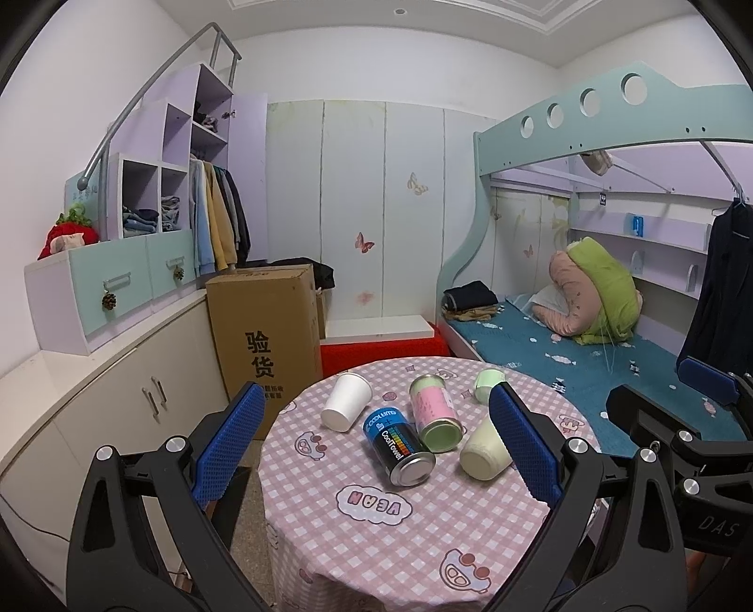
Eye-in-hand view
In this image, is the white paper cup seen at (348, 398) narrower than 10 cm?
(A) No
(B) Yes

B

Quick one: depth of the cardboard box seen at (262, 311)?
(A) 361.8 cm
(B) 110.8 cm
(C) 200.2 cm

B

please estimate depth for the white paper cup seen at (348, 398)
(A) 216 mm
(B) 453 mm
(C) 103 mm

B

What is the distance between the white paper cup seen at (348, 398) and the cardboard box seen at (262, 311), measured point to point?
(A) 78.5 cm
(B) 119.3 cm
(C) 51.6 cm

A

